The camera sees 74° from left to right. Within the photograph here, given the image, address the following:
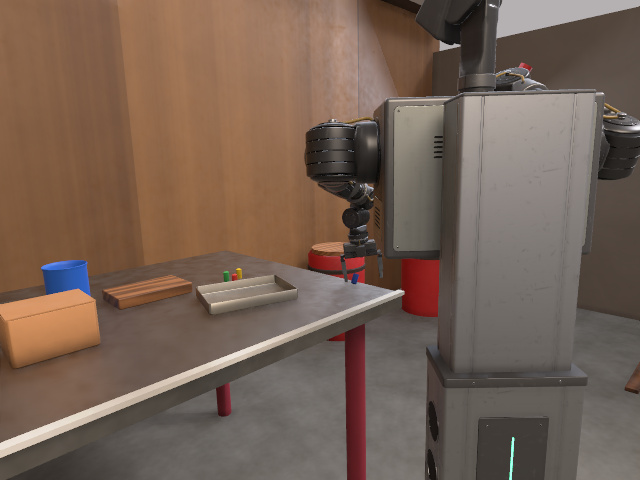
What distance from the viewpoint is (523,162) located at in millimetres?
586

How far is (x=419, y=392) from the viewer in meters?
2.263

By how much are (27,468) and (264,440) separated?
4.442 ft

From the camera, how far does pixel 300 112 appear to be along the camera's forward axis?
9.729 feet

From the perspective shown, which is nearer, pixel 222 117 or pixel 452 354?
pixel 452 354

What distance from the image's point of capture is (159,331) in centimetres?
110.7

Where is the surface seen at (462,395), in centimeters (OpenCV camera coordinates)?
(21.3, 23.2, 63.4)

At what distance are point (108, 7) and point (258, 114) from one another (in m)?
0.972

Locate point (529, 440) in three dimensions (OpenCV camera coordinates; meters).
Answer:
(0.317, 0.304, 0.644)

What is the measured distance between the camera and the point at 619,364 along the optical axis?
8.220 ft

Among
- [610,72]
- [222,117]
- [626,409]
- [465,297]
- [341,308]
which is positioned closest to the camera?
[465,297]

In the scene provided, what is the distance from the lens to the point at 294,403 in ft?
7.187

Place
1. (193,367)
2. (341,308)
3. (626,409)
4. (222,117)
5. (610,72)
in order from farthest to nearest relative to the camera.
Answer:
(610,72)
(222,117)
(626,409)
(341,308)
(193,367)

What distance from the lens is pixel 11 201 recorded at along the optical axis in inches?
73.73

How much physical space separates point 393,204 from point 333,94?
104.67 inches

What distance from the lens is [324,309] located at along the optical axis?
1.238m

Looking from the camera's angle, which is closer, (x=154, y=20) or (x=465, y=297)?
(x=465, y=297)

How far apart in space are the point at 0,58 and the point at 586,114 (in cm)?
217.8

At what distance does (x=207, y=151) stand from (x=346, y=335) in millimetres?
1592

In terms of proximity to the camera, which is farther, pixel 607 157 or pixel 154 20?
pixel 154 20

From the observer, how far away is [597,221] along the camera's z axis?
3.251 meters

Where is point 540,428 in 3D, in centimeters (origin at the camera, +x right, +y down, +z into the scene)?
(33.2, 28.4, 64.0)

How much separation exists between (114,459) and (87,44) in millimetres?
1882
